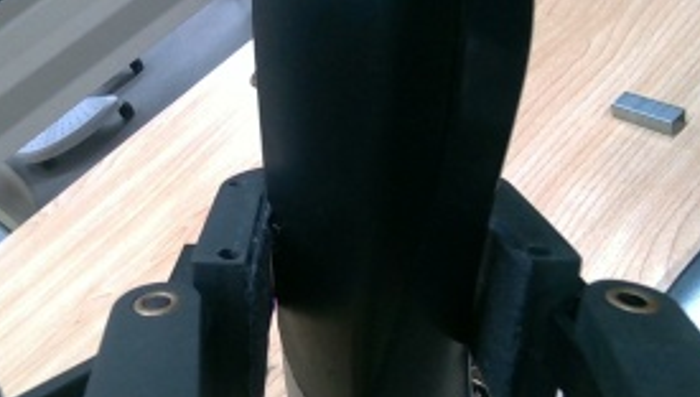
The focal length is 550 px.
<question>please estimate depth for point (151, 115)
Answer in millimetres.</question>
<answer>1849 millimetres.</answer>
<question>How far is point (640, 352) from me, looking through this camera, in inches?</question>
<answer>2.5 inches.</answer>
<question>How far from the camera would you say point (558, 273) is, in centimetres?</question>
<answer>7.5 centimetres.</answer>
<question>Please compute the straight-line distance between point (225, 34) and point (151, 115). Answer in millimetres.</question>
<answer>449 millimetres.</answer>
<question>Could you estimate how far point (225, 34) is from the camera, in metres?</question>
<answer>2.053 metres.</answer>
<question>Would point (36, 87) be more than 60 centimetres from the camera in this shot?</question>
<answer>Yes.</answer>
